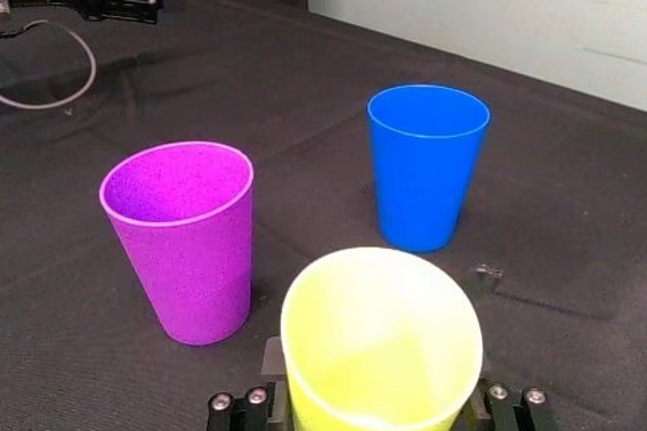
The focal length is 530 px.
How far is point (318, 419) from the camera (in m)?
0.14
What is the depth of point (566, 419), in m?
0.22
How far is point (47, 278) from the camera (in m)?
0.29
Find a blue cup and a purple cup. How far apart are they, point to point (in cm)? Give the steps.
Blue cup: pixel (428, 150), depth ≈ 25.5 cm
Purple cup: pixel (176, 200), depth ≈ 25.6 cm
Gap across the image ≈ 12.5 cm
Depth gap = 25.6 - 25.5 = 0.1 cm
Total distance = √(gap across the image² + depth gap²) = √(12.5² + 0.1²) = 12.5 cm
